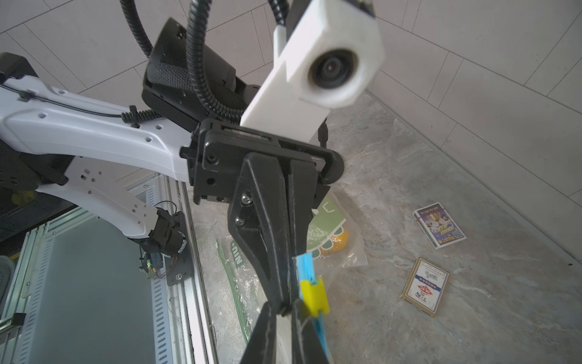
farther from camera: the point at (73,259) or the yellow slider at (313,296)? point at (73,259)
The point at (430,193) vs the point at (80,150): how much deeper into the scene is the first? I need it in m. 0.291
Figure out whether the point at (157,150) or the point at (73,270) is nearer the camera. point at (157,150)
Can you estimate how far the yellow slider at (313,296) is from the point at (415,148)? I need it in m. 0.646
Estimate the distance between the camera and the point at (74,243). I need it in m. 0.678
